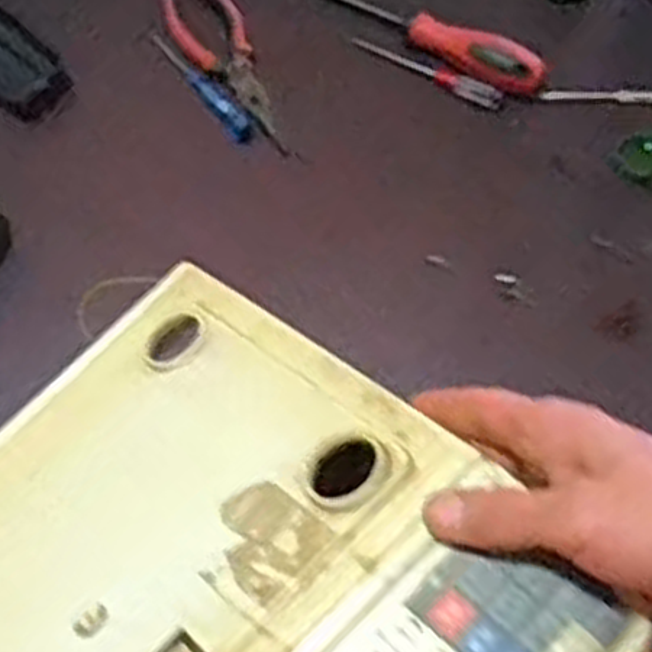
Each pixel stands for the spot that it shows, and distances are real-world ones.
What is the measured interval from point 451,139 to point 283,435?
33.1cm

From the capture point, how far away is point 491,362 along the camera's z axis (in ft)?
2.389

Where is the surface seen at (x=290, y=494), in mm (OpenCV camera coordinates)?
(-15, 72, 479)

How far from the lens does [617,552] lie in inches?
15.62

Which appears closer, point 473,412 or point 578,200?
point 473,412

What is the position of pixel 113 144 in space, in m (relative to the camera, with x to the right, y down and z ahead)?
(-0.148, -0.127, 0.781)

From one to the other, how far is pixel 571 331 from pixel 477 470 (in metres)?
0.297

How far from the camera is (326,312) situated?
2.449ft

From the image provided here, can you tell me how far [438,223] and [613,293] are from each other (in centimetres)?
12.3

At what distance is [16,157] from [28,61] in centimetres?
7.4

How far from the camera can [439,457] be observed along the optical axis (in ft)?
1.523

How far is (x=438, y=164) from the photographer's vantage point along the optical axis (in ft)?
2.491

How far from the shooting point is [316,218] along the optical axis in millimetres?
759

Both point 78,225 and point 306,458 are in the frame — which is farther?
point 78,225

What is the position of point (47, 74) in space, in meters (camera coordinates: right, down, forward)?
(-0.198, -0.178, 0.795)

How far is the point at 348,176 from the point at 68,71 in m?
0.216

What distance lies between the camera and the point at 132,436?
55.3cm

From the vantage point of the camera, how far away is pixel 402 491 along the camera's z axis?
18.05 inches

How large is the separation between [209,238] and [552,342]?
0.778 ft

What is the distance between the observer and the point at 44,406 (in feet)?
1.961
